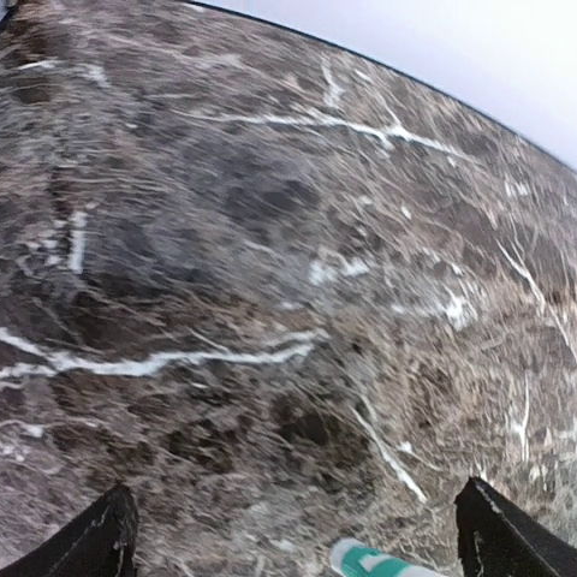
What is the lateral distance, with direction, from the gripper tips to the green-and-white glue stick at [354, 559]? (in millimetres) Close to 33 millimetres right.
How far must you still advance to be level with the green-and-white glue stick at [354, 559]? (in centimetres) 5.4 centimetres along the approach axis.
